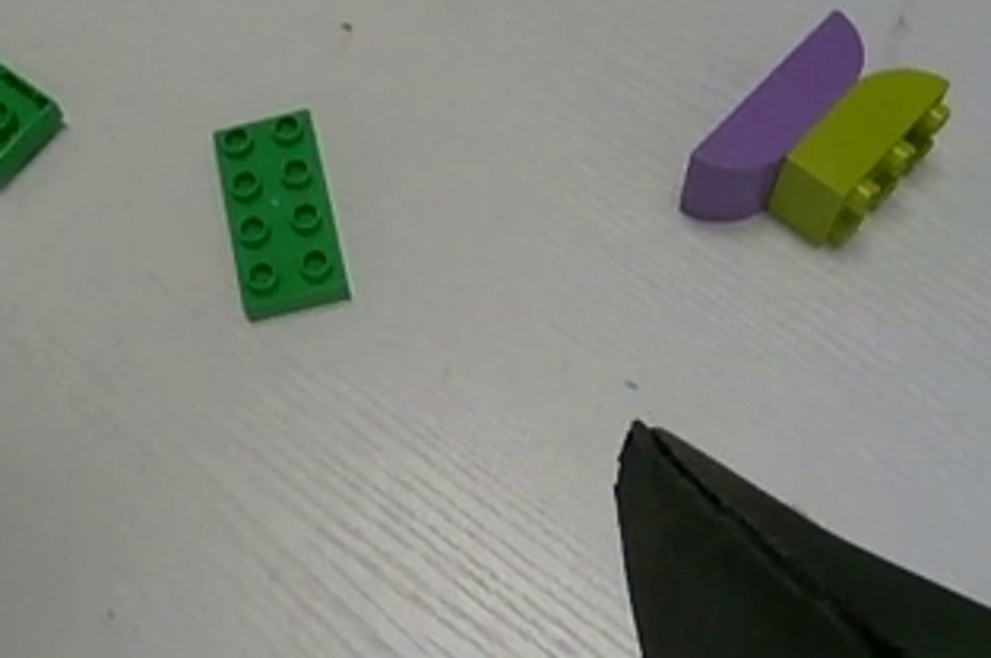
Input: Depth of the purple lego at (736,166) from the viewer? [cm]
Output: Looks like 33.6 cm.
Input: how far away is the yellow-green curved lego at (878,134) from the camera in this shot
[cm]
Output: Its depth is about 33.3 cm.
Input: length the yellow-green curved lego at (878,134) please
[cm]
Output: It's 5.5 cm long.
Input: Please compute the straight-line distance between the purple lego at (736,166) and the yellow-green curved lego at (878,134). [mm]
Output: The distance is about 39 mm.
